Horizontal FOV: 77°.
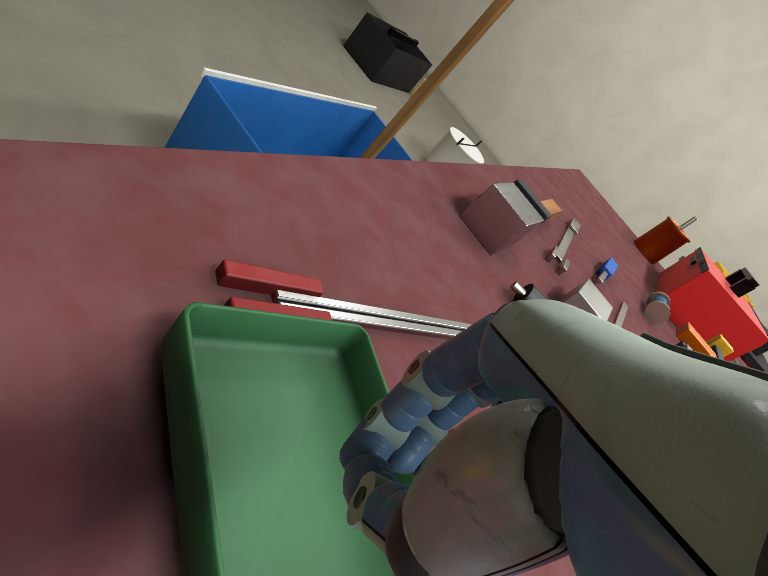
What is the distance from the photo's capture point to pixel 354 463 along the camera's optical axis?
14.1cm

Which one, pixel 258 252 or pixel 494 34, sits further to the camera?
pixel 494 34

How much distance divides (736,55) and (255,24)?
12.069 feet

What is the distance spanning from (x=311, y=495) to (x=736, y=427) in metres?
0.249

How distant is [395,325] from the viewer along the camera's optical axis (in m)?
0.410

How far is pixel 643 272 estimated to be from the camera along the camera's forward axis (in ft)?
4.907

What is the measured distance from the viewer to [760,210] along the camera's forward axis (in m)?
3.910

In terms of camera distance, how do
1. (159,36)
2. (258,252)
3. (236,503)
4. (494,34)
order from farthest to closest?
(494,34) > (159,36) > (258,252) > (236,503)

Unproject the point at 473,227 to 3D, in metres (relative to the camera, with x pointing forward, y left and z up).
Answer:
(0.688, -0.128, 0.087)

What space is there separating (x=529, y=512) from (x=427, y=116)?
4.306 m

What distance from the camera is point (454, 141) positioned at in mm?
3130

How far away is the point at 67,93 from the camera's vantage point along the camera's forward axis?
1488 mm

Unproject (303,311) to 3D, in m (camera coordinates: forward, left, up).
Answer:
(0.335, 0.056, -0.016)

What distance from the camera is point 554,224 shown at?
1074mm

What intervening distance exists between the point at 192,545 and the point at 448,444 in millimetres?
168

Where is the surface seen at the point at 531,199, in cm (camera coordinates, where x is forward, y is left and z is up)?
(73.7, -22.6, 13.6)

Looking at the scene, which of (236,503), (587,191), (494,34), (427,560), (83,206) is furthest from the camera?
(494,34)

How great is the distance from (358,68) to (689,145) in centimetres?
284.4

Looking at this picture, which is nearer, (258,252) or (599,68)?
(258,252)

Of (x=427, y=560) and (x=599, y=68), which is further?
(x=599, y=68)

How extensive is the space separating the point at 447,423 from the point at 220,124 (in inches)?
50.47

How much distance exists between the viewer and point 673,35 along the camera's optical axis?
13.025 feet

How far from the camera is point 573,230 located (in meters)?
1.115
